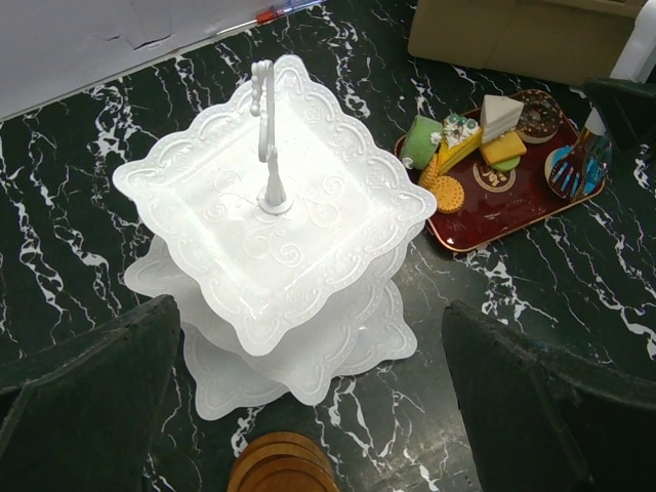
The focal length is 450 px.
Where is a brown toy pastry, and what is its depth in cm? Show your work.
Position in the image: (539, 117)
Endpoints: (535, 89), (540, 143)
Size in pixels = √((540 - 535)² + (143 - 89)²) = 54 px
Physical size ≈ 7.4 cm
Distance from the camera = focal length · physical size / size in pixels = 450 · 7.4 / 54 = 61.7 cm
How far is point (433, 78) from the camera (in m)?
0.617
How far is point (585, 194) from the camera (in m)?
0.546
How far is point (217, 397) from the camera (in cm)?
46.3
